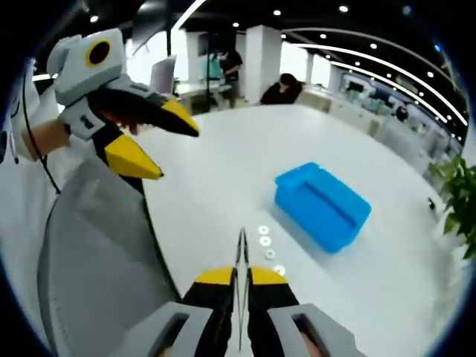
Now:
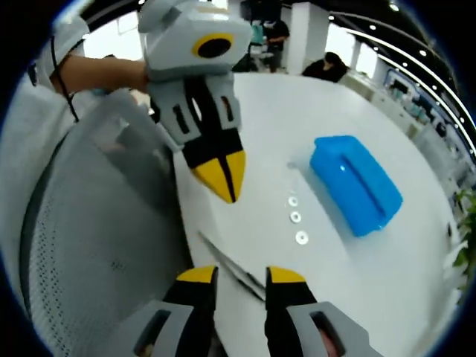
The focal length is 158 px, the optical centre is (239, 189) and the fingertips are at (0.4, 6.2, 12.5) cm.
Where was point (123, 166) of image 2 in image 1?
[106, 226]
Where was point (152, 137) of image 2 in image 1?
[125, 193]
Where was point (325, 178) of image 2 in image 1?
[291, 211]
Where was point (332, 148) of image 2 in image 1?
[293, 181]
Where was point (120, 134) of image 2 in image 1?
[96, 191]
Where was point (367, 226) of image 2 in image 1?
[340, 241]
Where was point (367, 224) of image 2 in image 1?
[340, 239]
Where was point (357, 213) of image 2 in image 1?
[326, 236]
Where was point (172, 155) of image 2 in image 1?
[146, 209]
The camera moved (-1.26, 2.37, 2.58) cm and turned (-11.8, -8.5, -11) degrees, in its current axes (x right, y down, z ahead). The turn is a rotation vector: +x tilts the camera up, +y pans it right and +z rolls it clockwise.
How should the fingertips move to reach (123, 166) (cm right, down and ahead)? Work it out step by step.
Match in image 1: (106, 226)
Lens distortion: too large to triangulate
Depth by eye ≈ 17.8 cm
Right of the camera ≈ -16.4 cm
Down from the camera ≈ -3.3 cm
From the fingertips = (right, down, depth) - fingertips = (-16.4, -3.3, 17.8) - (0.4, 6.2, 12.5) = (-16.8, -9.5, 5.3) cm
Between the fingers? no
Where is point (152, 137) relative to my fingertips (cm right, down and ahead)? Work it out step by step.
Match in image 1: (125, 193)
Lens distortion: too large to triangulate
Depth by eye ≈ 25.5 cm
Right of the camera ≈ -16.6 cm
Down from the camera ≈ -9.9 cm
From the fingertips = (right, down, depth) - fingertips = (-16.6, -9.9, 25.5) - (0.4, 6.2, 12.5) = (-17.0, -16.1, 13.0) cm
Between the fingers? no
